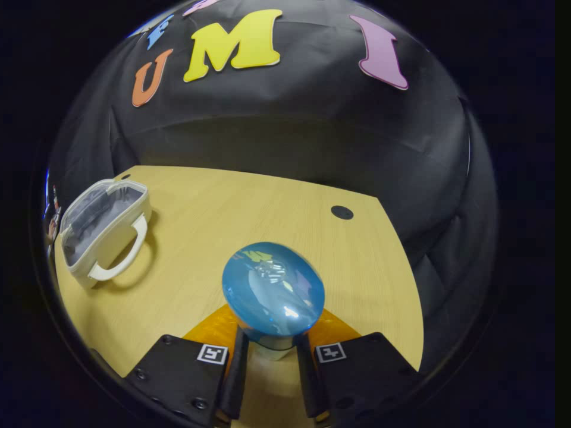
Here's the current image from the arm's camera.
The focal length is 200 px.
(1) What's the distance from my viewpoint to the surface at (389, 292)?
Solution: approx. 25.5 centimeters
(2) I'm wondering how far the surface at (236, 276) is from the surface at (258, 135).
Solution: approx. 55.9 centimeters
(3) From the viewpoint of this shot, is the surface at (317, 335) under 5 centimeters away? Return a boolean.
Solution: false
(4) whats closer to the camera the surface at (308, 159) or the surface at (236, 276)
Solution: the surface at (236, 276)
